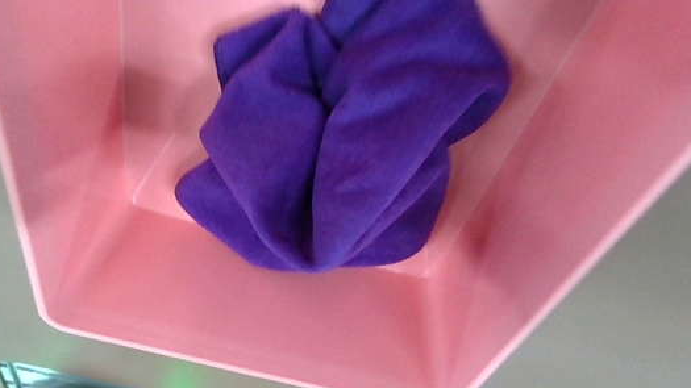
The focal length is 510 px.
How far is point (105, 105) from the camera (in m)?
0.272
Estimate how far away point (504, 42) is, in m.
0.245
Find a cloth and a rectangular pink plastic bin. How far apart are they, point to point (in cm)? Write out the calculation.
Cloth: pixel (341, 112), depth ≈ 23.4 cm
Rectangular pink plastic bin: pixel (95, 15), depth ≈ 23.3 cm
Difference across the image ≈ 12.2 cm
Depth difference = 23.4 − 23.3 = 0.1 cm
Total distance = √(difference across the image² + depth difference²) = √(12.2² + 0.1²) = 12.2 cm
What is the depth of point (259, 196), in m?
0.249
